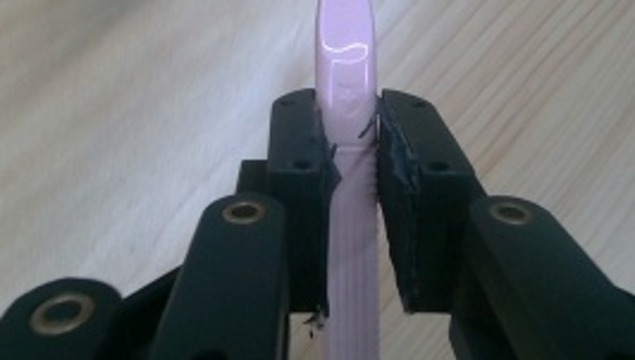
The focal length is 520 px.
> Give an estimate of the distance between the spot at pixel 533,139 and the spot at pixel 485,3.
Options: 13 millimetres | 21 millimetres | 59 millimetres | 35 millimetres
59 millimetres
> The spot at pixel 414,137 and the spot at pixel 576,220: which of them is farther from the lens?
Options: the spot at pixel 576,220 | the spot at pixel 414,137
the spot at pixel 576,220
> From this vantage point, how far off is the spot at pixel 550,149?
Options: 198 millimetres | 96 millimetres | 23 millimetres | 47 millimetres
198 millimetres
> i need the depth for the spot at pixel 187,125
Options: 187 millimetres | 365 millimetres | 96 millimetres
187 millimetres
